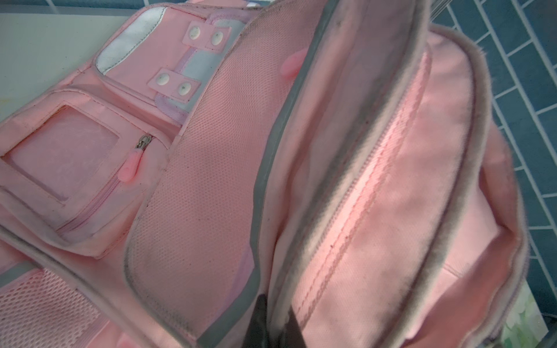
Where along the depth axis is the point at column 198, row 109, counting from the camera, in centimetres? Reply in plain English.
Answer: Depth: 15.8 cm.
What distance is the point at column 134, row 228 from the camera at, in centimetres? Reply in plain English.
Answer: Maybe 14.2 cm.
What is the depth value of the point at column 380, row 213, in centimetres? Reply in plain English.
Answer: It's 8.4 cm away.
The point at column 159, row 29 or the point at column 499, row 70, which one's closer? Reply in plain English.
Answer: Closer: the point at column 159, row 29
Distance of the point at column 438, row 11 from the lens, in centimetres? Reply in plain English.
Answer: I'd say 50.2 cm.
